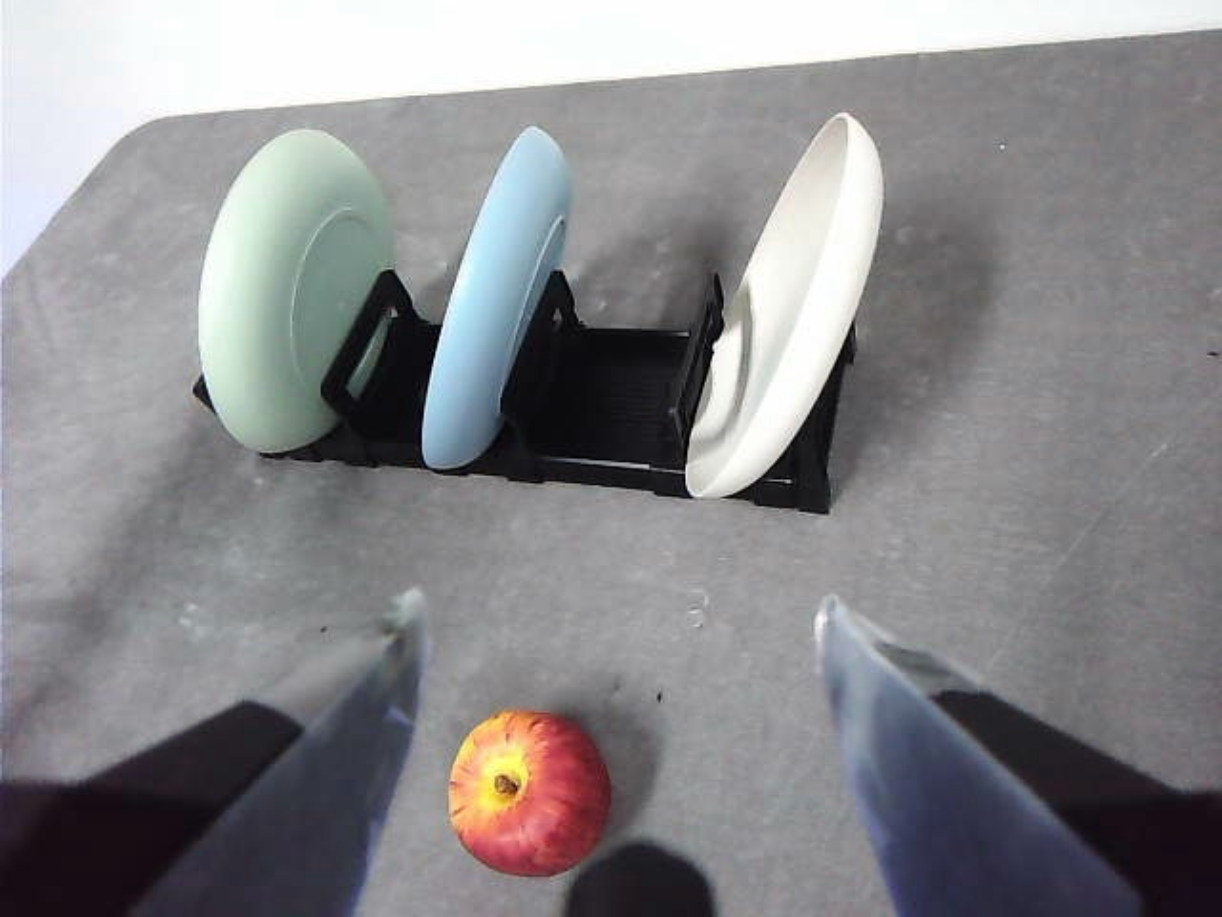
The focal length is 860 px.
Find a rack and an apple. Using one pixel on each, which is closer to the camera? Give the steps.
Rack: pixel (611, 409), depth ≈ 54.7 cm
Apple: pixel (529, 791), depth ≈ 37.2 cm
Depths: 37.2 < 54.7
Closer: apple
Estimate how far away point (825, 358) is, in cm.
34.9
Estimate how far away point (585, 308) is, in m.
0.609
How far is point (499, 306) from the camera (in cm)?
40.4
